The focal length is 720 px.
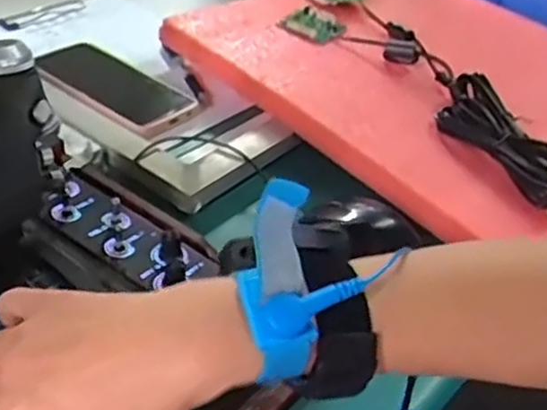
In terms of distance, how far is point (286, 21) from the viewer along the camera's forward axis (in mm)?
777

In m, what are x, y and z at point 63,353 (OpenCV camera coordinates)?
(-0.080, 0.056, 0.269)

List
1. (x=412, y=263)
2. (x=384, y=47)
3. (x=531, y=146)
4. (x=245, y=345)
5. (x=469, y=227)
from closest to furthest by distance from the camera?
1. (x=245, y=345)
2. (x=412, y=263)
3. (x=469, y=227)
4. (x=531, y=146)
5. (x=384, y=47)

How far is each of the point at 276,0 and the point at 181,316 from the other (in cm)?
63.5

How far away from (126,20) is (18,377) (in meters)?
0.658

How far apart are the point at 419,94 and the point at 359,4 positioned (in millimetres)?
175

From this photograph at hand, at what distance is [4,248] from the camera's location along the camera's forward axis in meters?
0.405

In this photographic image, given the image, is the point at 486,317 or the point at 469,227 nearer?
the point at 486,317

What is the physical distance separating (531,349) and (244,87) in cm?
45.5

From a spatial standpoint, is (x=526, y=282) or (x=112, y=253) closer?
(x=526, y=282)

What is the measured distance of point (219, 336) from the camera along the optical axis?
0.263 metres

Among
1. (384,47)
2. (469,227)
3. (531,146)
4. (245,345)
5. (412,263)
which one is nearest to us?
(245,345)

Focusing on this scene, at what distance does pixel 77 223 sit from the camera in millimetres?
455

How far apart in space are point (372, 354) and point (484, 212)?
349mm

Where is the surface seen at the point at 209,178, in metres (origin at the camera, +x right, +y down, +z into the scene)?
(-0.054, -0.022, 0.598)

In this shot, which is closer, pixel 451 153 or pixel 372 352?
pixel 372 352

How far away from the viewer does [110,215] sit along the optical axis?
1.510ft

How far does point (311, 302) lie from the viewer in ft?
0.863

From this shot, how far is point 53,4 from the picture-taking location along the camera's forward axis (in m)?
0.854

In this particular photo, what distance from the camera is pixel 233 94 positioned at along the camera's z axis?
27.79 inches

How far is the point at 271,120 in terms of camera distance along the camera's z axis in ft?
2.225

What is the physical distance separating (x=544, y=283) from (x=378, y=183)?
0.324 meters

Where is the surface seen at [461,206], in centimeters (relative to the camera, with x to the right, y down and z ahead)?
(15.4, 0.2, 59.1)
